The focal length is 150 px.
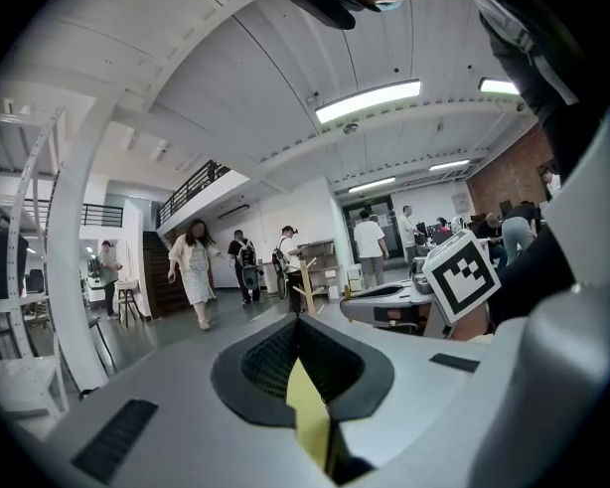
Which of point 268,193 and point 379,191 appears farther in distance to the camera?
point 379,191

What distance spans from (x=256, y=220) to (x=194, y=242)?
2.520m

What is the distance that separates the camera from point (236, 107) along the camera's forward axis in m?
1.312

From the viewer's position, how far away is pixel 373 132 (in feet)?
7.062

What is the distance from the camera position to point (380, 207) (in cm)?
526.6

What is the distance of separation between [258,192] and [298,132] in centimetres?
216.6

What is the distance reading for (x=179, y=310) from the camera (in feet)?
8.264

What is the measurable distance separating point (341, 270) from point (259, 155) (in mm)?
2875

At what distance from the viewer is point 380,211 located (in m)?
5.282

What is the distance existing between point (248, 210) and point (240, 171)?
2.093 metres

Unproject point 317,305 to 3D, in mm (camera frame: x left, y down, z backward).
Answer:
(-248, 1206, -2812)

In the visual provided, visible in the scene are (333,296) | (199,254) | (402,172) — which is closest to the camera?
(199,254)

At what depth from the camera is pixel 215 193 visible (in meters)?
3.005

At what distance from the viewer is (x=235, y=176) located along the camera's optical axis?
8.983 feet

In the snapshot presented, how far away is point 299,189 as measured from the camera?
3.646 m

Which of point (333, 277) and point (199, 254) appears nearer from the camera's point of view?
point (199, 254)

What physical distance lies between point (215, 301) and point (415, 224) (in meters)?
6.756

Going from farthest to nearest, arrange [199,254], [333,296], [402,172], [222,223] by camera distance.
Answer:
[222,223] → [402,172] → [333,296] → [199,254]

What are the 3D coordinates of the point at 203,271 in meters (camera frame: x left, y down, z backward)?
(1.405, 0.394, -1.811)

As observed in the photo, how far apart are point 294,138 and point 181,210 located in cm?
396.1

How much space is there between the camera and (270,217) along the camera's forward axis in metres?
3.982

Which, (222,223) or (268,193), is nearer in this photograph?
(268,193)

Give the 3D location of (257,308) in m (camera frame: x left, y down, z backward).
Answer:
(0.879, 1.224, -2.623)
